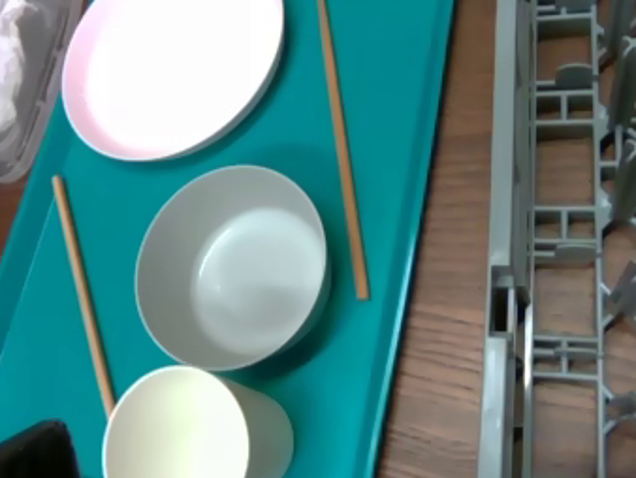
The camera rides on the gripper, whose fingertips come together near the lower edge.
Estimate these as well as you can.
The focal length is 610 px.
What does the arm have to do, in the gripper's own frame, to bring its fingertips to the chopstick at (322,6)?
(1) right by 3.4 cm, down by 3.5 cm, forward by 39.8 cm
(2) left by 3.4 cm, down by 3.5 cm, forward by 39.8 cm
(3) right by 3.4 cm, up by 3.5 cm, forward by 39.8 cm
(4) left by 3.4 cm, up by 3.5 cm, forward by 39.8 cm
4

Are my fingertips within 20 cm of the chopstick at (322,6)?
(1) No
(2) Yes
1

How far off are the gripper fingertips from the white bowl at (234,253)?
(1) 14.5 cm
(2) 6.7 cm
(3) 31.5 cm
3

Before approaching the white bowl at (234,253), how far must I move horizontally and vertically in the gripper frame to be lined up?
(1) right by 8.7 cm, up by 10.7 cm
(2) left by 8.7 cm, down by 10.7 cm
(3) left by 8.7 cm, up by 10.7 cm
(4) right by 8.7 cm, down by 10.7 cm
2

